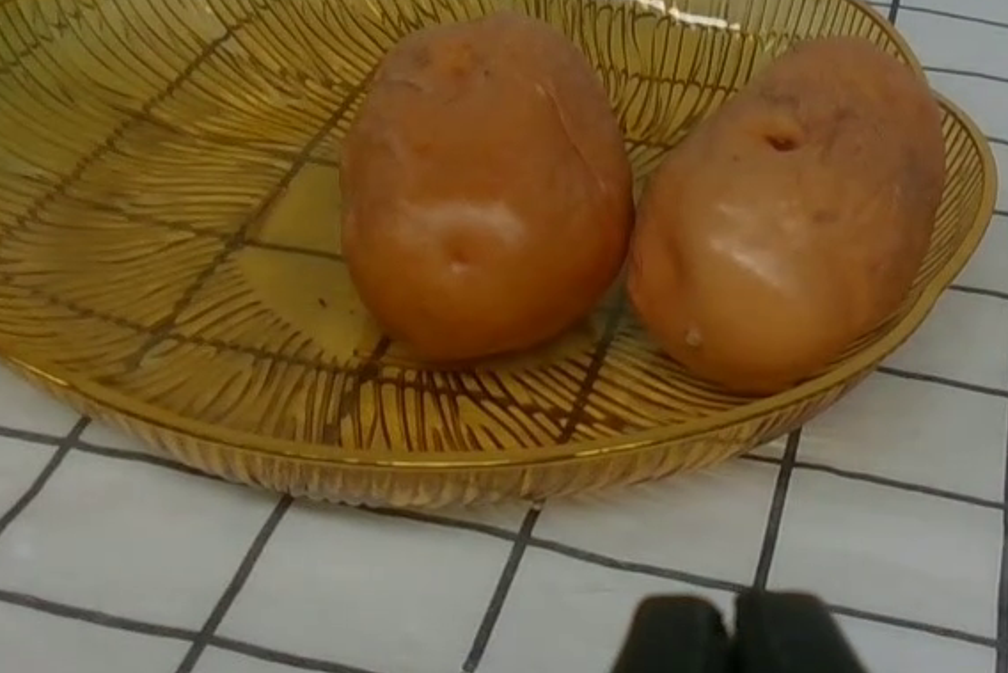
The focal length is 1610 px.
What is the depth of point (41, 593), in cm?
30.0
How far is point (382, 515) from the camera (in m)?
0.323
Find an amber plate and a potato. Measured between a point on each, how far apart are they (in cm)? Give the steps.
Amber plate: at (126, 102), depth ≈ 42.4 cm
Potato: at (490, 185), depth ≈ 32.7 cm
Offset across the image ≈ 11.0 cm
Depth offset = 42.4 - 32.7 = 9.7 cm
Total distance = √(offset across the image² + depth offset²) = √(11.0² + 9.7²) = 14.7 cm
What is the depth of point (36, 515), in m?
0.315
